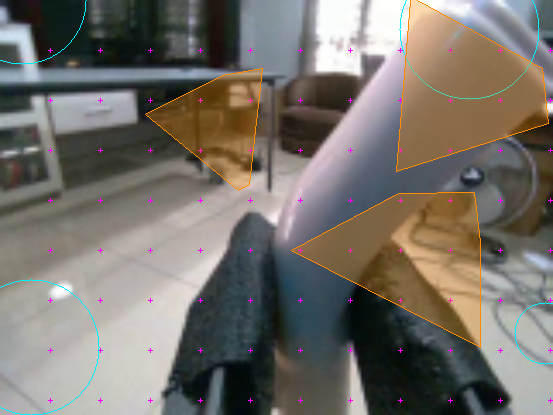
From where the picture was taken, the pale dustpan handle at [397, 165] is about 6.4 cm away.
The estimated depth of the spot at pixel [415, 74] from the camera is 6.1 cm.
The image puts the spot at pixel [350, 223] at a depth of 6.8 cm.
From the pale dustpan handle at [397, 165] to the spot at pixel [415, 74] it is 1.6 cm.
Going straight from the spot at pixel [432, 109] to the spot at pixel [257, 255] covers 4.6 cm.
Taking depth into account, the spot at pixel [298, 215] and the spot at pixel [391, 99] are 3.0 cm apart.
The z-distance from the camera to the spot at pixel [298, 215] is 7.6 cm.
